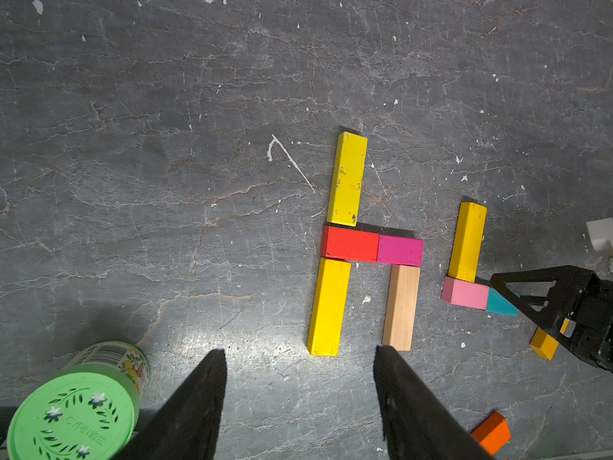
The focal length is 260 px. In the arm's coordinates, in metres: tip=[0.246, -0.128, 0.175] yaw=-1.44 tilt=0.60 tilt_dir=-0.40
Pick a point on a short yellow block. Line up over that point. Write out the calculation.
Short yellow block: at (471, 217)
Spot straight below the gripper: (247, 283)
Offset right in the picture ≈ 0.271 m
Offset up in the picture ≈ 0.061 m
Picture right, in the arm's axes = (cos(yaw), sin(yaw)) = (cos(-1.44), sin(-1.44)) = (0.130, -0.991)
Picture up, in the arm's axes = (-sin(yaw), cos(yaw)) = (0.991, 0.130)
Move = offset right × picture right + offset up × picture up = 0.271 × (0.130, -0.991) + 0.061 × (0.991, 0.130) = (0.096, -0.261) m
Goal = tip + move = (0.246, -0.128) + (0.096, -0.261) = (0.342, -0.389) m
Length of the move = √(0.096² + (-0.261)²) = 0.278 m
Lined up before the move (within 0.02 m)? 0.278 ≥ 0.02, so no
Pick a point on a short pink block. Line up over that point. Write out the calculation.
Short pink block: at (461, 293)
Spot straight below the gripper: (247, 283)
Offset right in the picture ≈ 0.254 m
Offset up in the picture ≈ -0.024 m
Picture right, in the arm's axes = (cos(yaw), sin(yaw)) = (cos(-1.44), sin(-1.44)) = (0.130, -0.991)
Picture up, in the arm's axes = (-sin(yaw), cos(yaw)) = (0.991, 0.130)
Move = offset right × picture right + offset up × picture up = 0.254 × (0.130, -0.991) + (-0.024) × (0.991, 0.130) = (0.009, -0.255) m
Goal = tip + move = (0.246, -0.128) + (0.009, -0.255) = (0.255, -0.383) m
Length of the move = √(0.009² + (-0.255)²) = 0.255 m
Lined up before the move (within 0.02 m)? 0.255 ≥ 0.02, so no
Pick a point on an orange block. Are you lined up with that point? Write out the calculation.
Orange block: at (492, 435)
Spot straight below the gripper: (247, 283)
Offset right in the picture ≈ 0.306 m
Offset up in the picture ≈ -0.198 m
Picture right, in the arm's axes = (cos(yaw), sin(yaw)) = (cos(-1.44), sin(-1.44)) = (0.130, -0.991)
Picture up, in the arm's axes = (-sin(yaw), cos(yaw)) = (0.991, 0.130)
Move = offset right × picture right + offset up × picture up = 0.306 × (0.130, -0.991) + (-0.198) × (0.991, 0.130) = (-0.156, -0.329) m
Goal = tip + move = (0.246, -0.128) + (-0.156, -0.329) = (0.090, -0.457) m
Length of the move = √((-0.156)² + (-0.329)²) = 0.364 m
Lined up (within 0.02 m)? 0.364 ≥ 0.02, so no
